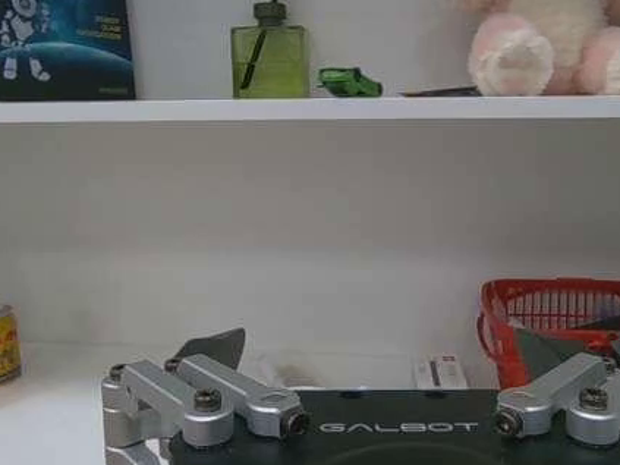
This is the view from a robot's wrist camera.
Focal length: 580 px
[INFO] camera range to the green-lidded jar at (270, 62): 699 mm
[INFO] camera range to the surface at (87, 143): 808 mm
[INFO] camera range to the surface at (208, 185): 788 mm
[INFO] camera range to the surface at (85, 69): 696 mm
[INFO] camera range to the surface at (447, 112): 479 mm
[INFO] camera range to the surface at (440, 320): 767 mm
